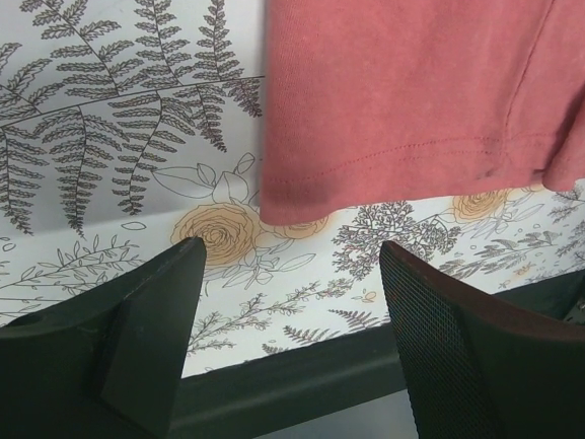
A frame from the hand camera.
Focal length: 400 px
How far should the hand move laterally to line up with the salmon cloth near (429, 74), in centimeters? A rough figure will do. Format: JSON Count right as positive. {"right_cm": 5}
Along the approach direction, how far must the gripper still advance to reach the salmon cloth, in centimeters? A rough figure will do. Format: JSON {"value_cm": 5}
